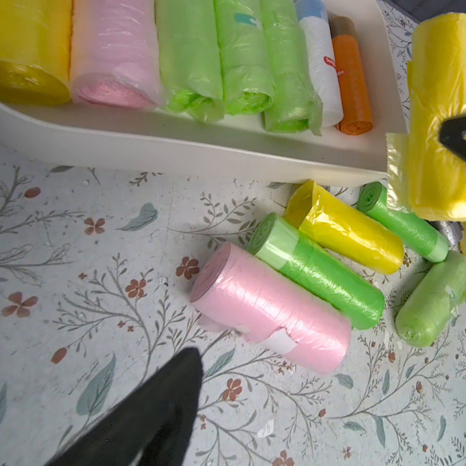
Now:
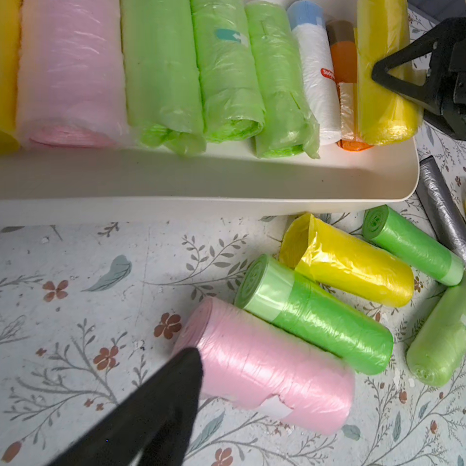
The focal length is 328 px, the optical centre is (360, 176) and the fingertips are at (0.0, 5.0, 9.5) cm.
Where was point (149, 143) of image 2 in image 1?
[173, 109]
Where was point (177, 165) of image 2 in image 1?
[199, 130]
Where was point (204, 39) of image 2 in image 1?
[224, 21]
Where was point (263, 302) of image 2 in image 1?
[272, 250]
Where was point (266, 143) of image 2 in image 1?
[275, 117]
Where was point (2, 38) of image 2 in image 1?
[60, 4]
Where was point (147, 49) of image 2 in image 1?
[178, 25]
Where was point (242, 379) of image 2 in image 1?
[255, 310]
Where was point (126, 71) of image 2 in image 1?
[159, 42]
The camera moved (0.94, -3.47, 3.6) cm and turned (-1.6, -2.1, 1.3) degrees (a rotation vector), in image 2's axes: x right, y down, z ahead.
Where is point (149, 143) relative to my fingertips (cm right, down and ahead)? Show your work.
Match in image 1: (173, 109)
Lens distortion: small
With the camera's turn undone = (173, 109) rotated by (1.6, 2.1, -1.3) degrees = (186, 105)
Disparity in y = 105 - 143 = -38 px
Pixels from centre = 105 - 176 = -71 px
Depth = (focal length * move down - pixels from centre * move ahead) / disparity = (328 * (-3.47) - (-71) * 3.6) / (-38) = (-1138.16 - (-255.6)) / (-38) = -882.56 / (-38) = 23.2 cm
Right of the camera: about -15.0 cm
Down from the camera: about -2.2 cm
Offset = (right, down, depth) - fingertips = (-15.0, -2.2, 23.2) - (0.0, 5.0, 9.5) = (-15.0, -7.2, 13.7) cm
Between the fingers? no
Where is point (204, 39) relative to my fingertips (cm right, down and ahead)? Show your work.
Match in image 1: (224, 21)
Lens distortion: small
With the camera's turn undone = (224, 21) rotated by (1.6, 2.1, -1.3) degrees = (233, 15)
Disparity in x = 233 - 204 = 29 px
Pixels from centre = 233 - 360 = -127 px
Depth = (focal length * move right - pixels from centre * move ahead) / disparity = (328 * 0.94 - (-127) * 3.6) / 29 = (308.32 - (-457.2)) / 29 = 765.52 / 29 = 26.4 cm
Right of the camera: about -12.6 cm
Down from the camera: about -10.4 cm
Offset = (right, down, depth) - fingertips = (-12.6, -10.4, 26.4) - (0.0, 5.0, 9.5) = (-12.6, -15.4, 16.9) cm
Between the fingers? no
